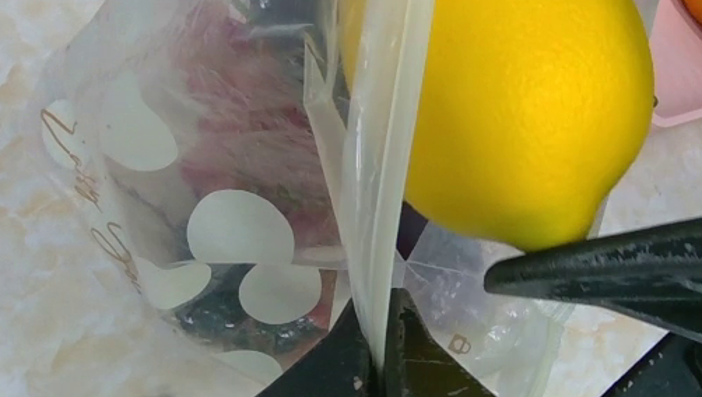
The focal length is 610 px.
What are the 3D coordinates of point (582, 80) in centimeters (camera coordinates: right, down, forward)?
(4.1, -2.1, 10.5)

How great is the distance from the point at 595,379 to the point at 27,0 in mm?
386

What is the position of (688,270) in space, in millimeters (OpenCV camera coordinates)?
(61, 13, 105)

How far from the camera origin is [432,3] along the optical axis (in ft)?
0.347

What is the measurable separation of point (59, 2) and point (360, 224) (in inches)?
10.97

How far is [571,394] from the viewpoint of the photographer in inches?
14.20

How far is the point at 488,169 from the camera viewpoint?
108 millimetres

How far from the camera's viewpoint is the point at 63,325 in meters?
0.275

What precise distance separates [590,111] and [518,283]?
3.9cm

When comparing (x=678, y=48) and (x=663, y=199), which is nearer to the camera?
(x=663, y=199)

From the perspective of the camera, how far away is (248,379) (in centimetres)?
29.5

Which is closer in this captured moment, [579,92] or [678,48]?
[579,92]

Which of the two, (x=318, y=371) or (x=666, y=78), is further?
(x=666, y=78)

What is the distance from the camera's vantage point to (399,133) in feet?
0.343

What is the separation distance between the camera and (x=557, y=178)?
107 mm

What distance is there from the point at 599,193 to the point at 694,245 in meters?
0.020

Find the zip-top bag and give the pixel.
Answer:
(199, 171)

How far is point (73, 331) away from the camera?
10.84 inches

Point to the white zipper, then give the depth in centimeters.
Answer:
[389, 127], 10.5 centimeters
